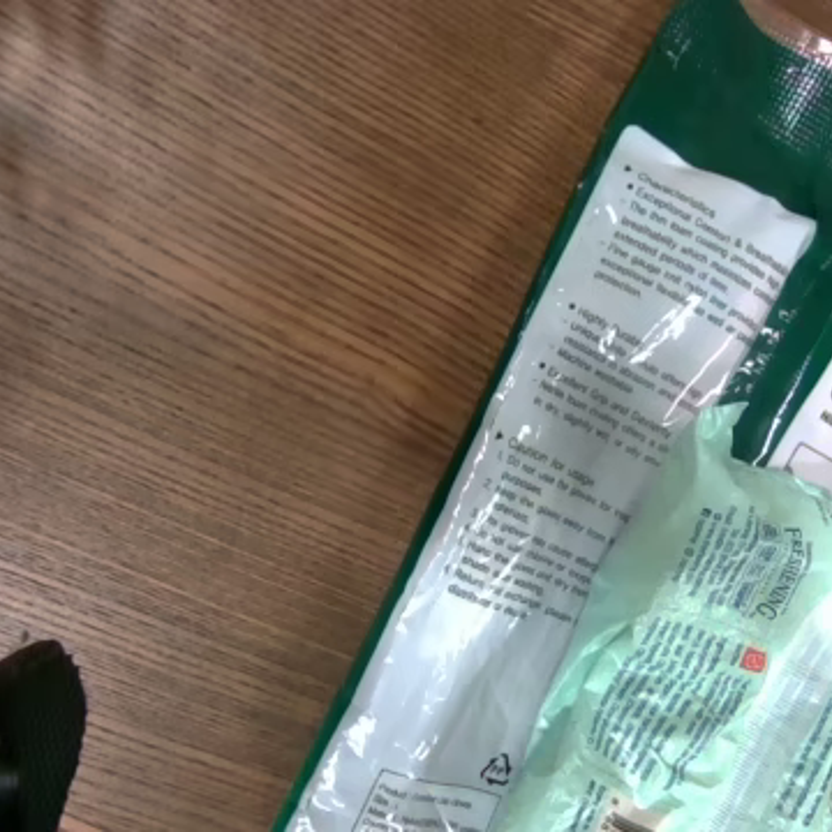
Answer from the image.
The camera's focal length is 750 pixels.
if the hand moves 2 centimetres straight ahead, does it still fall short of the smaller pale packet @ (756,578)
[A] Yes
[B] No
[A]
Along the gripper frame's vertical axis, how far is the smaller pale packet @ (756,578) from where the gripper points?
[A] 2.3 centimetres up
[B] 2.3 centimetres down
[B]
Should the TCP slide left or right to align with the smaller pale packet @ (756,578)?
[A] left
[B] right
[B]
